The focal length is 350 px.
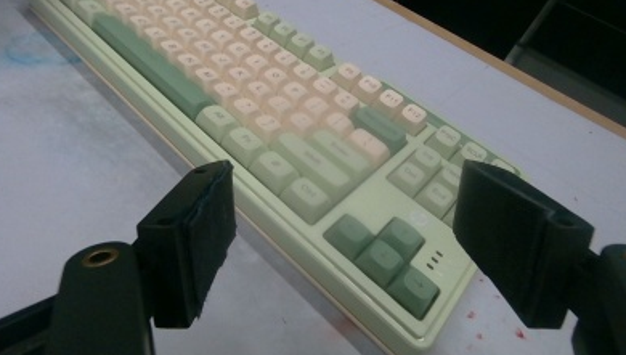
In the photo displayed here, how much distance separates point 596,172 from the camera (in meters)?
0.31

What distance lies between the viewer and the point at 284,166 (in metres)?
0.18

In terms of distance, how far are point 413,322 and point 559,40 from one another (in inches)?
64.95

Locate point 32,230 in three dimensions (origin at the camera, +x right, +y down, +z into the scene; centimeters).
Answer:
(-12.8, 2.4, 16.0)

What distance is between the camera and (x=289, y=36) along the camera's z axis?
27.0 cm

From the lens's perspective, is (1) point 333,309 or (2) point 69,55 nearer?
(1) point 333,309

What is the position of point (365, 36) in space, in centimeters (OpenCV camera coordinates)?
(5.9, -16.1, 39.3)

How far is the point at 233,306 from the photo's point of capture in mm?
159

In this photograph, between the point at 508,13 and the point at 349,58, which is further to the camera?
the point at 508,13

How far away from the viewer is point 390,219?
0.605 feet

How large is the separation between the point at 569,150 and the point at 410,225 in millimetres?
253

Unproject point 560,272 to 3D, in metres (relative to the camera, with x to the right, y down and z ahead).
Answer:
(0.050, 0.019, 0.070)

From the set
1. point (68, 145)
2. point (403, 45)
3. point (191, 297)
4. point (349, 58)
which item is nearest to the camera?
point (191, 297)

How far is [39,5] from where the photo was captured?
0.26 m

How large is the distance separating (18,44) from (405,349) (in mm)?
313

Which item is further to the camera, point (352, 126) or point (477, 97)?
point (477, 97)

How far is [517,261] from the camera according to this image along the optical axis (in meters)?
0.08

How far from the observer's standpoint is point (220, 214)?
0.09 m

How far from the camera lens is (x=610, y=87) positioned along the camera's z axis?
133.0 cm

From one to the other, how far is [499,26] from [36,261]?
5.767 feet

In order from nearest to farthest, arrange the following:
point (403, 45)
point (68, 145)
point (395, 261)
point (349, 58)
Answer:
1. point (395, 261)
2. point (68, 145)
3. point (349, 58)
4. point (403, 45)

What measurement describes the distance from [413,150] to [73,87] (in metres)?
0.23

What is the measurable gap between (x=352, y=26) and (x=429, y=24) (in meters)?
0.18
